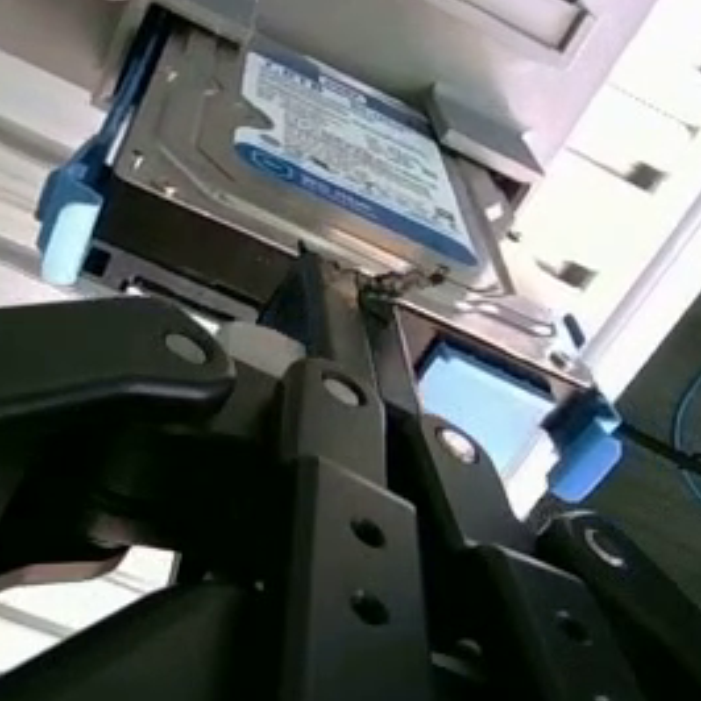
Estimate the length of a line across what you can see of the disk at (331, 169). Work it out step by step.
Physical size: about 8.6 cm
Endpoints: (149, 90), (494, 240)
Size in pixels = sqrt((494 - 149)^2 + (240 - 90)^2) = 376 px
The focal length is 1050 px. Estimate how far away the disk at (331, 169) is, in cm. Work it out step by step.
Depth = focal length * physical size / size in pixels = 1050 * 8.6 / 376 = 24.0 cm
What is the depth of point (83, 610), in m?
0.442
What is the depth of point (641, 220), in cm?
34.8
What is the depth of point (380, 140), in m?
0.270
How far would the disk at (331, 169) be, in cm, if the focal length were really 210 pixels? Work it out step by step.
Depth = focal length * physical size / size in pixels = 210 * 8.6 / 376 = 4.8 cm
